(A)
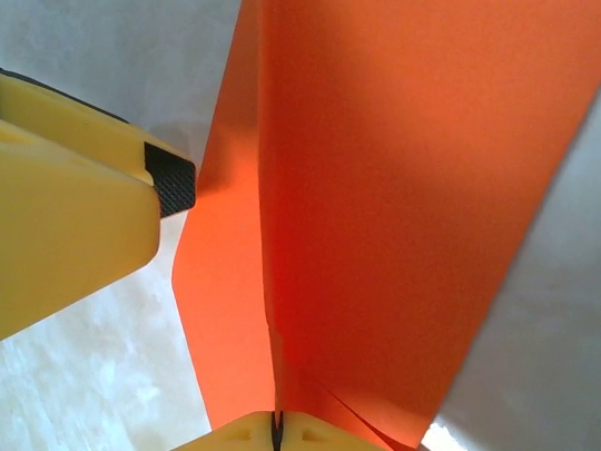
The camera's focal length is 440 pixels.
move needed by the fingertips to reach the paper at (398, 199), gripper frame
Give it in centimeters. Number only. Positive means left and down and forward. [-2.8, -4.3, 3.0]
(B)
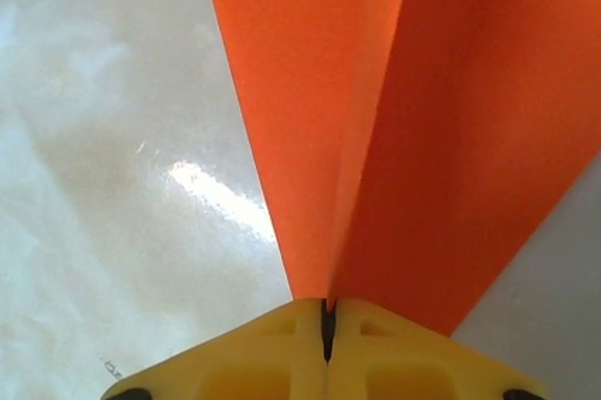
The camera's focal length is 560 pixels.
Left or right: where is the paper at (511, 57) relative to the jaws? right
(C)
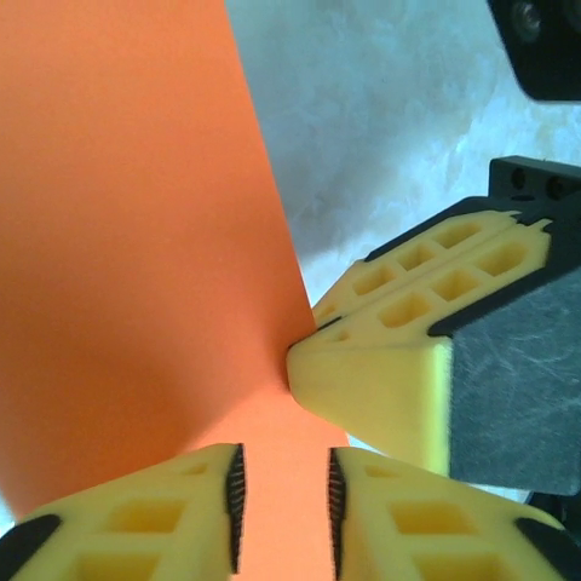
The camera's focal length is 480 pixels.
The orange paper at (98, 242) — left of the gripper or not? yes
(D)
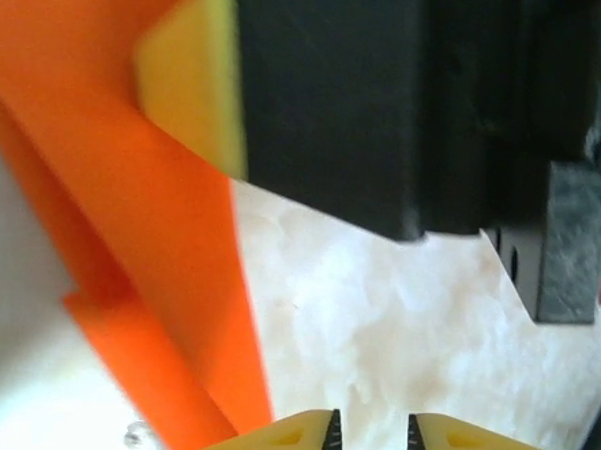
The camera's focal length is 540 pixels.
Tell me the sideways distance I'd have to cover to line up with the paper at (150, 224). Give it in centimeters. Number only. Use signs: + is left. 5.2
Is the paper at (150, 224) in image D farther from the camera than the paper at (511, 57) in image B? yes
